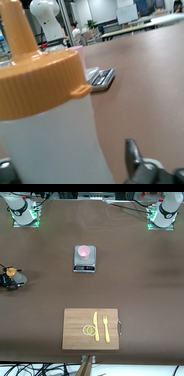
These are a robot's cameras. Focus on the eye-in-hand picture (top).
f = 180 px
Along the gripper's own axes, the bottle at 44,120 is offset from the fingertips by 12 millimetres left, 52 millimetres up and 83 millimetres back.
